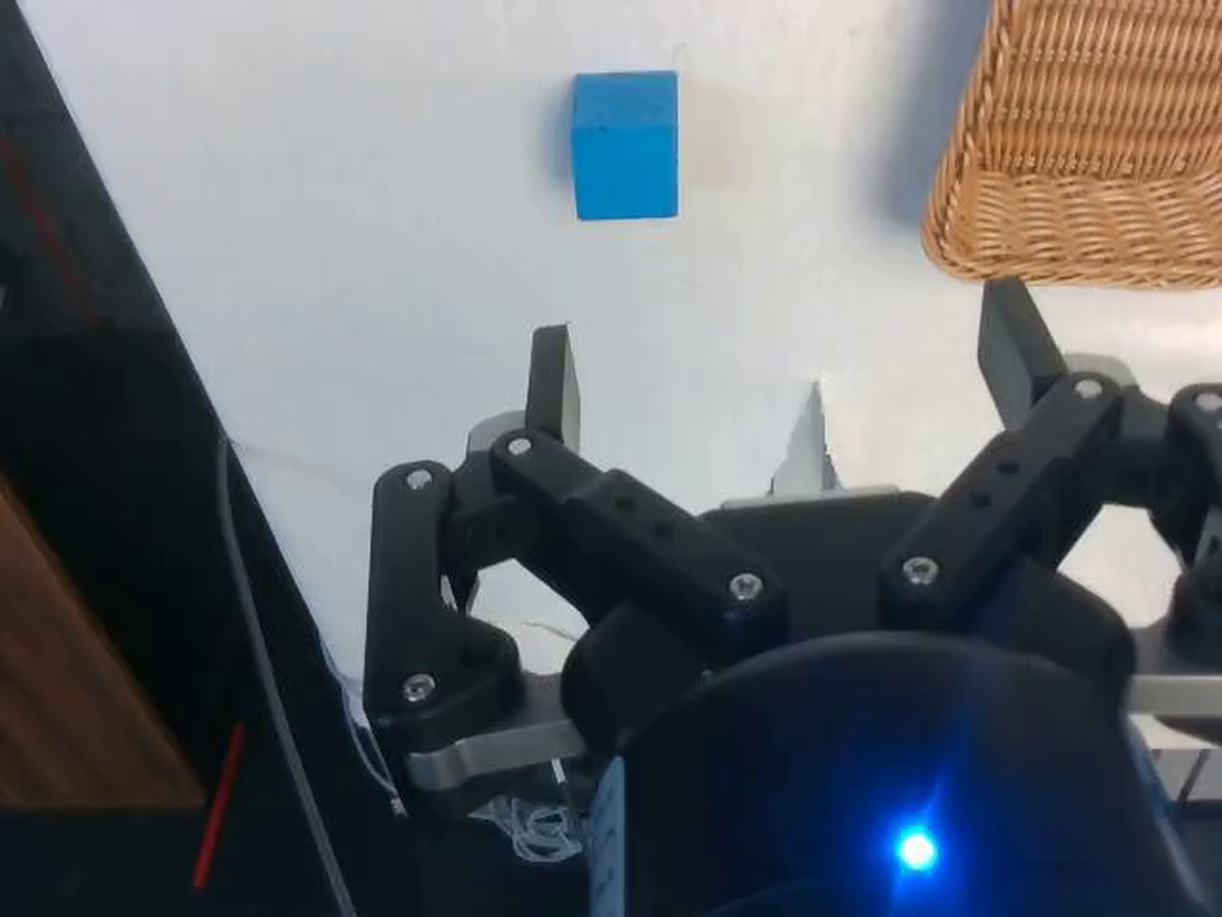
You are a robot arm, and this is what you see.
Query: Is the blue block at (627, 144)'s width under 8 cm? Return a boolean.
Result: true
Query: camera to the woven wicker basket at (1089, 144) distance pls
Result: 56.8 cm
